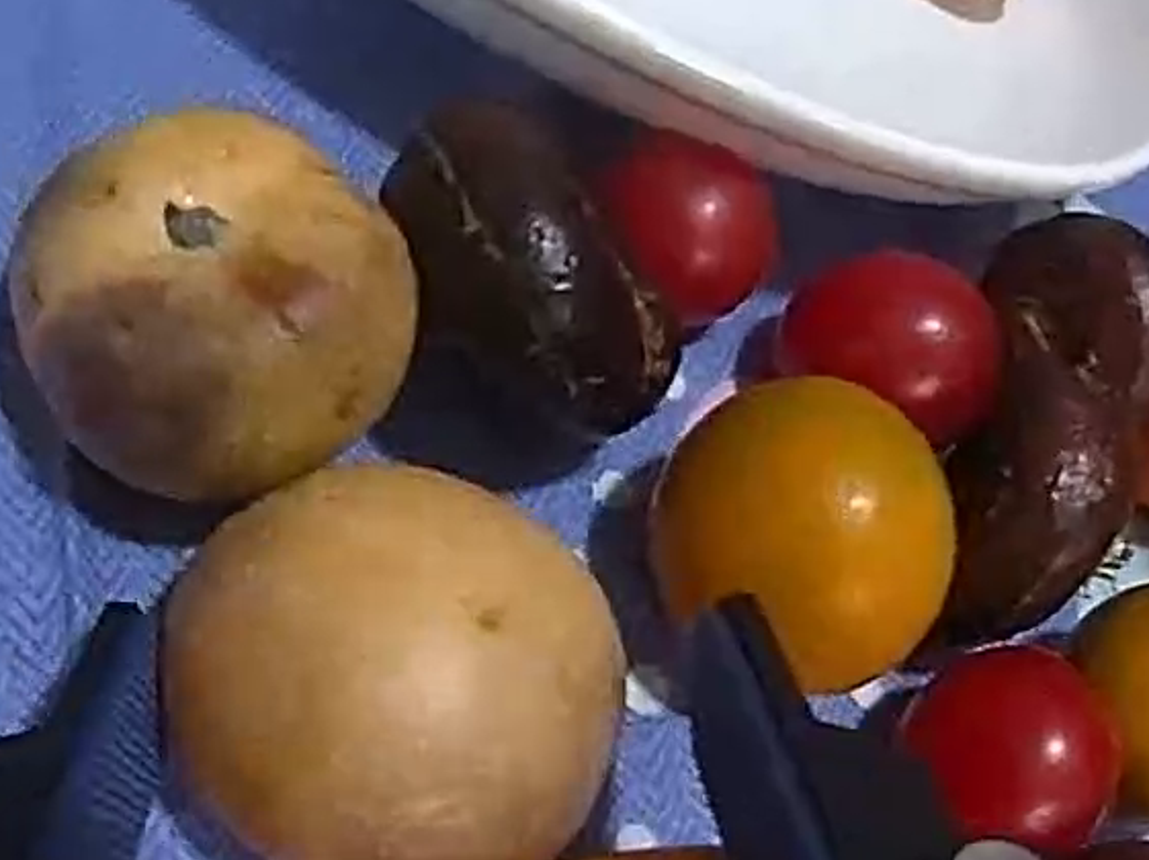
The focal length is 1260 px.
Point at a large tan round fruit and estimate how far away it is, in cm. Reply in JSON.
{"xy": [390, 654], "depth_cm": 10.5}
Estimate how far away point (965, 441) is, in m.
0.158
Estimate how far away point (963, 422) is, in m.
0.158
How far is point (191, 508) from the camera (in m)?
0.140
